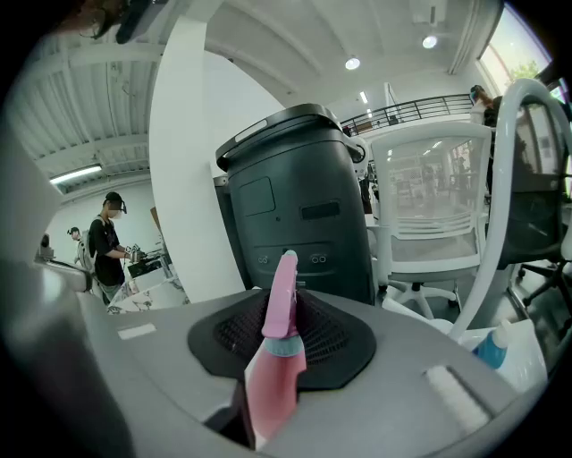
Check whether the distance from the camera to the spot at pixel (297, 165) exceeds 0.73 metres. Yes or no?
No

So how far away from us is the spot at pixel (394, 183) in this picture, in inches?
14.3 inches

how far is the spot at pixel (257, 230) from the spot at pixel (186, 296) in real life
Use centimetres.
60.8 centimetres

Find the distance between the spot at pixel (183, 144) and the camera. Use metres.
0.407 metres

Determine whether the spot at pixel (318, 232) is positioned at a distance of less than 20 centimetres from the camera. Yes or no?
No

